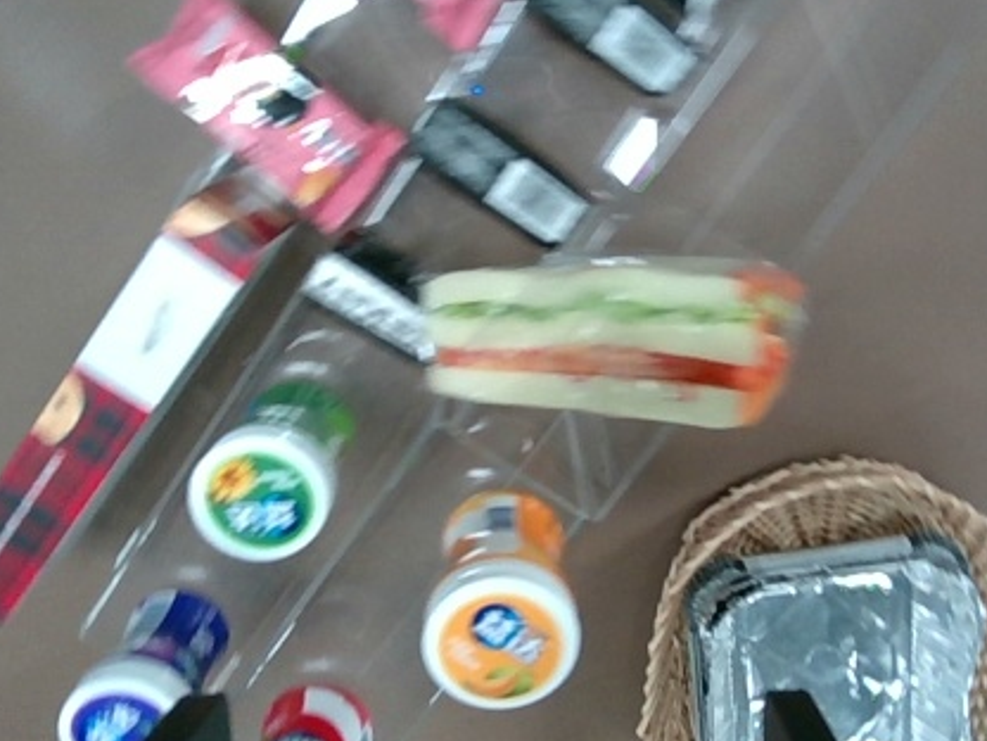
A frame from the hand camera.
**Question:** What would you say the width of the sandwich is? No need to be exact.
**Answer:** About 2 in

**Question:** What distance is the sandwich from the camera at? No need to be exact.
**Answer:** About 11 in

